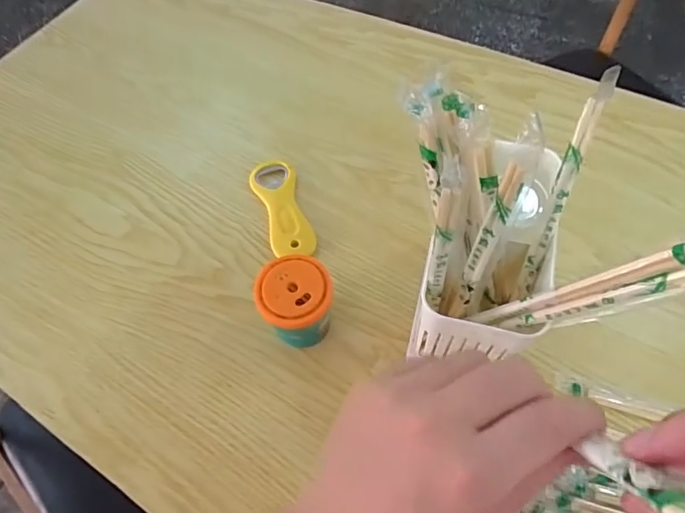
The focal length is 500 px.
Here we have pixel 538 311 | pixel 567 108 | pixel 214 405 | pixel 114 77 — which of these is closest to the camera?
pixel 538 311

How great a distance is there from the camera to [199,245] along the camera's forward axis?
18.89 inches

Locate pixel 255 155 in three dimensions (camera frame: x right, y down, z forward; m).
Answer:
(-0.096, -0.110, 0.535)

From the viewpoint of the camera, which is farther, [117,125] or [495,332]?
[117,125]

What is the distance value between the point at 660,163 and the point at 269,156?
0.391 meters

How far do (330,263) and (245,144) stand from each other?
180 millimetres

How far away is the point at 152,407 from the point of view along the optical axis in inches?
15.78

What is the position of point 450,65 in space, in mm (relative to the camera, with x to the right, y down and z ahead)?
(125, -222, 586)

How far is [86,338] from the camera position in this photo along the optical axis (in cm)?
43.2

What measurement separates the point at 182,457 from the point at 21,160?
0.405 metres

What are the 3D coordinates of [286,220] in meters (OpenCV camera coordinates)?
(-0.056, -0.035, 0.483)

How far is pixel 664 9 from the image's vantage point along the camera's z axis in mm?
1578

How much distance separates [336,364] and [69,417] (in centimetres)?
22.6

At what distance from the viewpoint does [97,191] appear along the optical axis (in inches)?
20.47

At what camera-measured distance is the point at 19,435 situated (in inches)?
28.60

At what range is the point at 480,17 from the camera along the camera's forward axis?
1.698m

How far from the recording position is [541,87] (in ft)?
1.852

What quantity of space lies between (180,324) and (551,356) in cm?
31.7

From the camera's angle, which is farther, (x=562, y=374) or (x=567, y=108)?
(x=567, y=108)

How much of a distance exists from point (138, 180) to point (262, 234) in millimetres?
161

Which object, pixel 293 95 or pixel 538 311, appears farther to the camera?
pixel 293 95

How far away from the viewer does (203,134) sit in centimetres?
55.7

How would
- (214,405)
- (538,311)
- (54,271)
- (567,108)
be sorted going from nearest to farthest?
(538,311) → (214,405) → (54,271) → (567,108)
